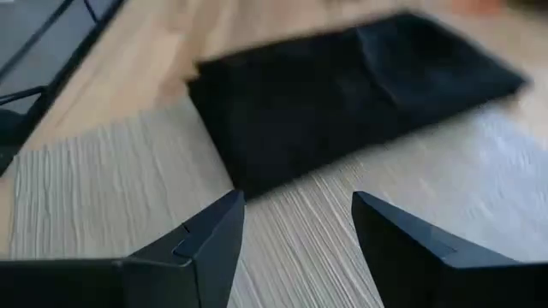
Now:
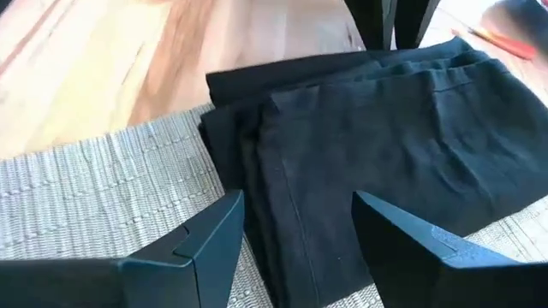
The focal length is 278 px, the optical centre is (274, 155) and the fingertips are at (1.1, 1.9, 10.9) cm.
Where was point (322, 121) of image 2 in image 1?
[270, 75]
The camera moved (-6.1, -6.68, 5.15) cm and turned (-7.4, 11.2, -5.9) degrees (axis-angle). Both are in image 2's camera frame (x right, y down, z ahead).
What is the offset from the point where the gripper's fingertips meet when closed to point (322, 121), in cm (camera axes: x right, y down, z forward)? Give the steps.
Same point in image 1: (270, 75)
Lens distortion: small
Corrected for the turn = (270, 75) rotated by (7.4, -11.2, 5.9) degrees = (224, 29)
Disparity in x = 224 - 322 = -98 px
Pixels from centre = 224 - 274 = -50 px
Depth = (focal length * move right - pixels from centre * move ahead) / disparity = (278 * (-6.1) - (-50) * 5.15) / (-98) = (-1695.8 - (-257.5)) / (-98) = -1438.3 / (-98) = 14.7 cm
Right of the camera = (x - centre x) * depth / focal length = (322 - 274) * 14.7 / 278 = 2.5 cm
Down from the camera = (y - centre y) * depth / focal length = (121 - 155) * 14.7 / 278 = -1.8 cm
From the fingertips = (right, down, depth) - fingertips = (2.5, -1.8, 14.7) - (1.1, 1.9, 10.9) = (1.4, -3.7, 3.8) cm
Is that point where the fingertips would close? no
